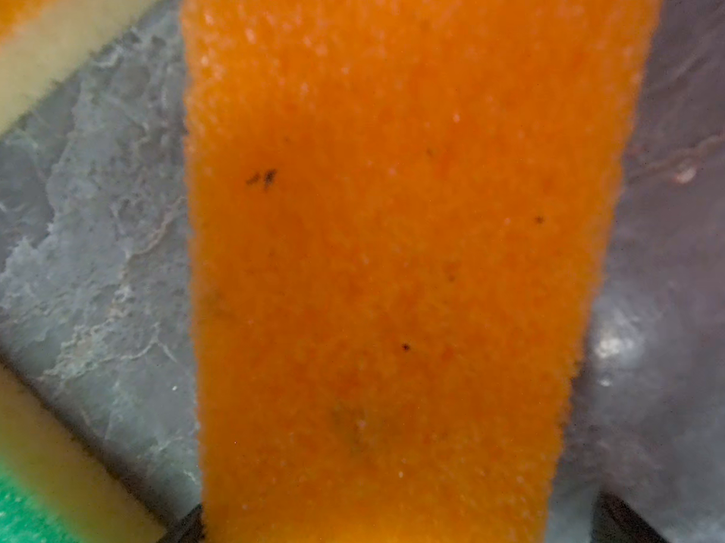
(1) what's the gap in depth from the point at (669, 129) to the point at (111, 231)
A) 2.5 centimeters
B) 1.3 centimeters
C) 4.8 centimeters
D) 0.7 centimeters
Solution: A)
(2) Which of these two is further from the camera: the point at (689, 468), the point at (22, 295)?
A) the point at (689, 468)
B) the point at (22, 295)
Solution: B)
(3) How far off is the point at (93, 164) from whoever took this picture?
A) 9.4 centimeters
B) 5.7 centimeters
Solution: A)
